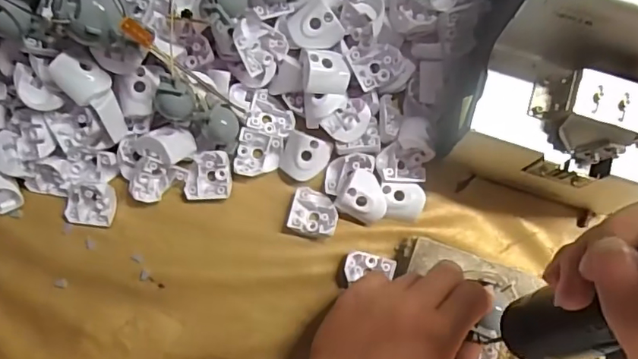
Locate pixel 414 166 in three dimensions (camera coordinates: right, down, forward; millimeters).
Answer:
(66, -9, 365)

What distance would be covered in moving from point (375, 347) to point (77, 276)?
0.213 metres

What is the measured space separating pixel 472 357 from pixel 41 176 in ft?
1.003

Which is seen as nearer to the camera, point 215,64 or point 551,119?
point 551,119

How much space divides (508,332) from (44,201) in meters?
0.309

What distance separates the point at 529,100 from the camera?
307 millimetres

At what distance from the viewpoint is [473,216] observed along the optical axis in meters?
0.363

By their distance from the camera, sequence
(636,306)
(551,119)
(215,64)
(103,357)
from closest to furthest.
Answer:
1. (636,306)
2. (551,119)
3. (103,357)
4. (215,64)

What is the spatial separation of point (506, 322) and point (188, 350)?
19.9cm

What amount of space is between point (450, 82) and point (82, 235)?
274 millimetres

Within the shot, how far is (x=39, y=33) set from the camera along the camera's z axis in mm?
334

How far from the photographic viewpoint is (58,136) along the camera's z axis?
348 millimetres

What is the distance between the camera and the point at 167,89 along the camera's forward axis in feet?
1.060

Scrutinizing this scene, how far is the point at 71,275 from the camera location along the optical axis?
35.3 cm

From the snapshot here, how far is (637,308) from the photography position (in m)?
0.158

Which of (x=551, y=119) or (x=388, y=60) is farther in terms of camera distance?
(x=388, y=60)

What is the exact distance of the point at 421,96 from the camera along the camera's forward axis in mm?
375

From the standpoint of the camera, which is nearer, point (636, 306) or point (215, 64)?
point (636, 306)

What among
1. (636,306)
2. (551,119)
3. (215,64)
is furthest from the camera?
(215,64)

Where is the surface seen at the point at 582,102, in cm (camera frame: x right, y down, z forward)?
(14.2, -4.1, 28.4)

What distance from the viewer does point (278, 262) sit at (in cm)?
35.0

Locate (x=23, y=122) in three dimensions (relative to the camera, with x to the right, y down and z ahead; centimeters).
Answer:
(-19.4, -3.7, 35.0)

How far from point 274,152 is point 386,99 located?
0.087 m
